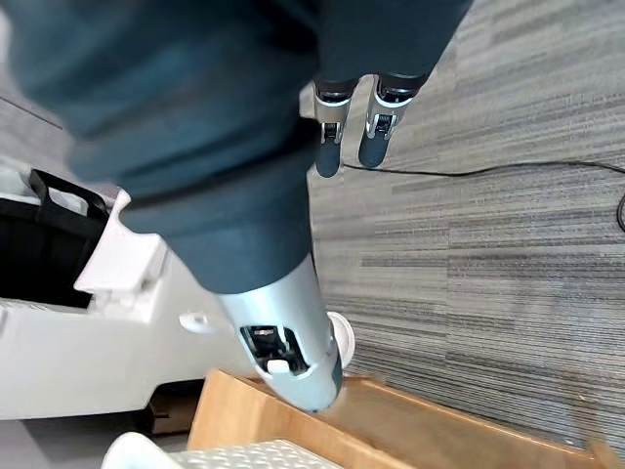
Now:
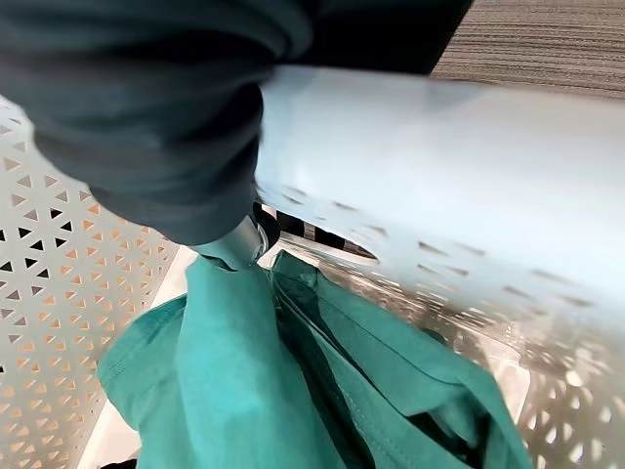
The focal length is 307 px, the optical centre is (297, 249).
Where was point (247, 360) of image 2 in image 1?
out of view
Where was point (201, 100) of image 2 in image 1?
on the gripper
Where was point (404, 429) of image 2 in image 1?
out of view
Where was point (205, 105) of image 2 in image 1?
on the gripper
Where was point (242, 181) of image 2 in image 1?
on the gripper
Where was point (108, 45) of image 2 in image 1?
on the gripper
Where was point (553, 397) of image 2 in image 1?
out of view
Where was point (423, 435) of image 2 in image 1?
out of view
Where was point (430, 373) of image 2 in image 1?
out of view
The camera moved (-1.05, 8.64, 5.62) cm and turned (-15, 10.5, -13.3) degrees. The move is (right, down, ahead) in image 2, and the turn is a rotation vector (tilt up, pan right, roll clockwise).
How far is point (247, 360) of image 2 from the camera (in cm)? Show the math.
Match in image 1: out of view, so can't triangulate
Estimated depth: about 11.4 cm
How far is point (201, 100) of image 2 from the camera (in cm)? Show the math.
Match in image 1: it moves with the camera, so can't triangulate
Estimated depth: about 4.8 cm
